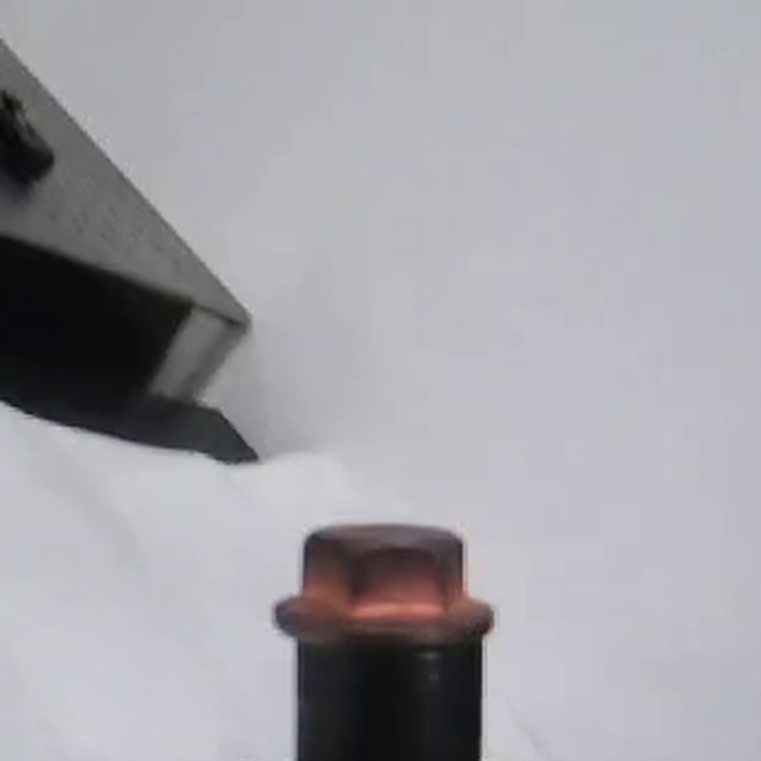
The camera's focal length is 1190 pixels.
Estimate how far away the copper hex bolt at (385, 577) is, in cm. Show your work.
Real span: about 1.1 cm
Edges: (385, 524), (385, 638)
Span in the image = 638 - 524 = 114 px
Depth = focal length * real span / span in the image = 1190 * 1.1 / 114 = 11.5 cm
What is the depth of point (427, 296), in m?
0.798
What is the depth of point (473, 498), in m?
0.780
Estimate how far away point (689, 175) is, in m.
0.712
